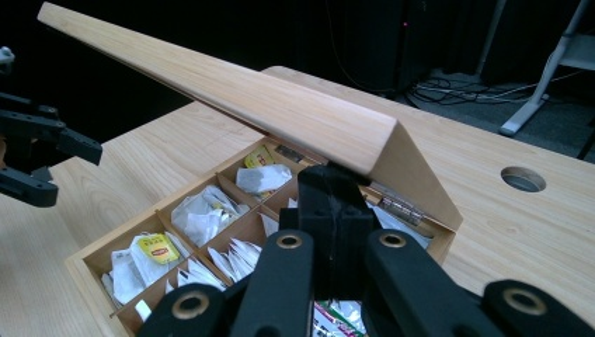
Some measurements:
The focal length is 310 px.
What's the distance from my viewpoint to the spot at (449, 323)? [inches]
Around 2 inches
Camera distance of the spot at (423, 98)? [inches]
Around 79 inches
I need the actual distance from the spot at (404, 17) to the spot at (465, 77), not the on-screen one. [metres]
Around 0.87 metres
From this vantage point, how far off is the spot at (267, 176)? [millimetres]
Around 332 millimetres
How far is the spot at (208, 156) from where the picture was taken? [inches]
Around 18 inches
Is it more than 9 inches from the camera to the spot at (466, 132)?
Yep
